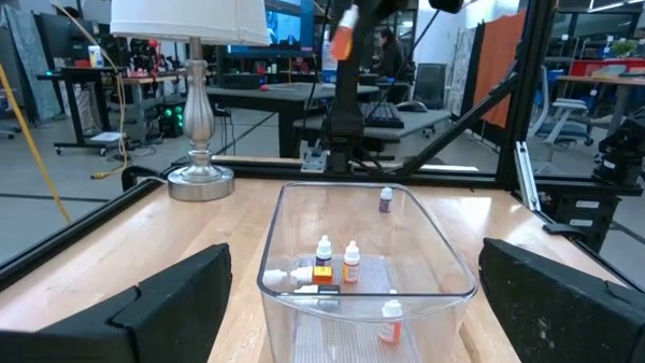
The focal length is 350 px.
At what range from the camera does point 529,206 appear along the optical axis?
2.096 feet

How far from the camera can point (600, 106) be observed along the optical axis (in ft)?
12.79

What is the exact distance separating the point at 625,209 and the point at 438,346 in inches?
138.38

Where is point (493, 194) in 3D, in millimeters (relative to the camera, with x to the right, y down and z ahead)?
(351, 27, 711)

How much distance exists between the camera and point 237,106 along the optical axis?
1.24 m

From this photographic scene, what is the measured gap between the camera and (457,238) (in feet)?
1.71

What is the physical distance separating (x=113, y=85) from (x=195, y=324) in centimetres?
469.2

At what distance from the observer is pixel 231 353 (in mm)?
303

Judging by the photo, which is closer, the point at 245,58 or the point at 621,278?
the point at 621,278

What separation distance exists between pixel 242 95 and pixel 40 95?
4.76 m

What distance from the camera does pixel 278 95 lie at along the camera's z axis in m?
1.21

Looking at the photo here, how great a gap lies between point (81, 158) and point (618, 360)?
4.42 m

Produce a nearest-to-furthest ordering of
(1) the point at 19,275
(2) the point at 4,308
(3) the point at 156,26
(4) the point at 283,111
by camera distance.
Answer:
1. (2) the point at 4,308
2. (1) the point at 19,275
3. (3) the point at 156,26
4. (4) the point at 283,111

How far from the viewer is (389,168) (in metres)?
0.79

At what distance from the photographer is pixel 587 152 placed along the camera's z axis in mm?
3965

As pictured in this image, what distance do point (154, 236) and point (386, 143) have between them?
0.71m

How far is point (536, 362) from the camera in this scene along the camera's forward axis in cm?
8.1

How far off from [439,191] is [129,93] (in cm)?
423.3

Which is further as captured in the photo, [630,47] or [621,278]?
[630,47]

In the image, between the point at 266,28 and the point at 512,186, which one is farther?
the point at 512,186

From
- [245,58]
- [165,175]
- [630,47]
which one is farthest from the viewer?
[630,47]

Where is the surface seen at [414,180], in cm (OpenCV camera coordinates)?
(19.9, -0.2, 75.4)

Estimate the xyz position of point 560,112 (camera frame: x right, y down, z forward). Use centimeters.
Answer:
(270.5, -78.1, 394.2)
